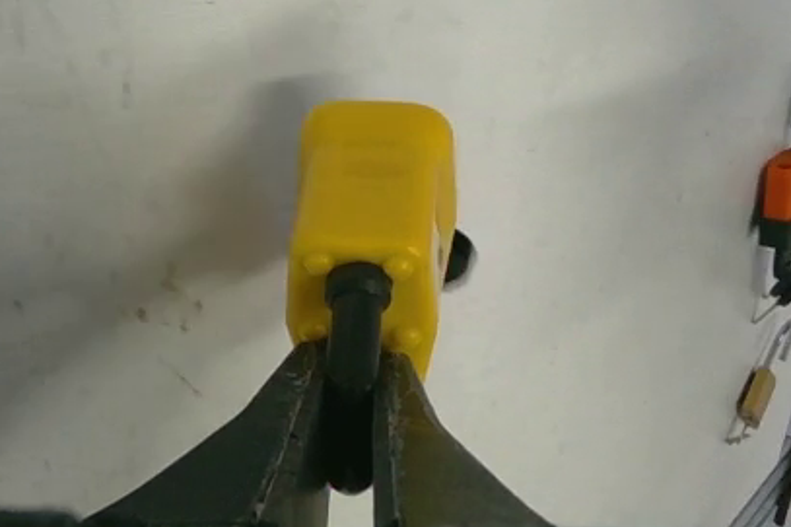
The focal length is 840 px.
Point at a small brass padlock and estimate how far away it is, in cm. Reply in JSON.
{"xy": [760, 382], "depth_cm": 53.4}
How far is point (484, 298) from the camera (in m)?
0.261
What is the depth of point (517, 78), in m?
0.238
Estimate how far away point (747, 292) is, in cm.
47.8
